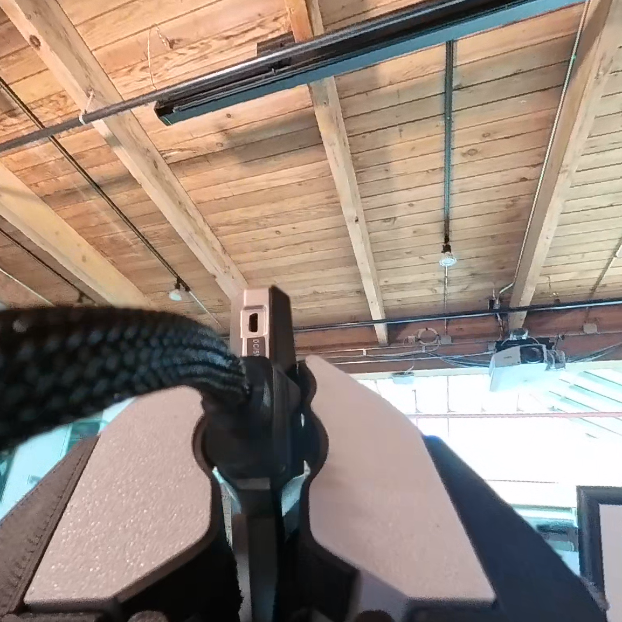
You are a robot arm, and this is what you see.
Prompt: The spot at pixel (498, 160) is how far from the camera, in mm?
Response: 3161 millimetres, roughly.

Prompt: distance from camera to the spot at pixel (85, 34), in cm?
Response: About 252.0 centimetres from the camera.

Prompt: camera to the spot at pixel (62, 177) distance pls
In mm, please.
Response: It's 3351 millimetres away.

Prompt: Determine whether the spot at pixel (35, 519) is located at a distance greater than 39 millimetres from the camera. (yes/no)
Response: yes

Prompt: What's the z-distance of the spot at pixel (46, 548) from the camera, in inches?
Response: It's 2.3 inches away.

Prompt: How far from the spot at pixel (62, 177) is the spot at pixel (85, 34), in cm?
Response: Straight line: 117.2 centimetres.

